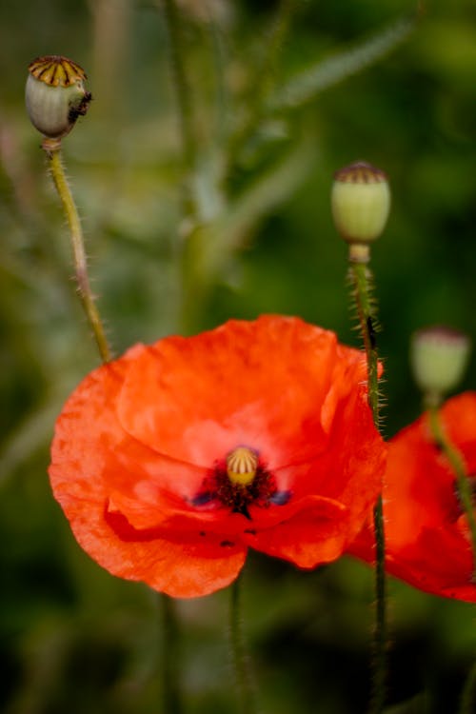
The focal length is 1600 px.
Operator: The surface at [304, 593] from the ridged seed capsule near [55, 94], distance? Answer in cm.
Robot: It comes to 22.2cm.
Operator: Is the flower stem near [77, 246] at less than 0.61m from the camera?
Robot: yes
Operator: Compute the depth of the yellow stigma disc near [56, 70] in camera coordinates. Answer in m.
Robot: I'd say 0.293m.
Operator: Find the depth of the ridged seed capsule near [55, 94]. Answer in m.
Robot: Depth: 0.293m.
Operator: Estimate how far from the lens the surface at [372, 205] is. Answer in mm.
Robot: About 287mm.
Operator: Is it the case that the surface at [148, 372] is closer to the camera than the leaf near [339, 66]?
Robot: yes
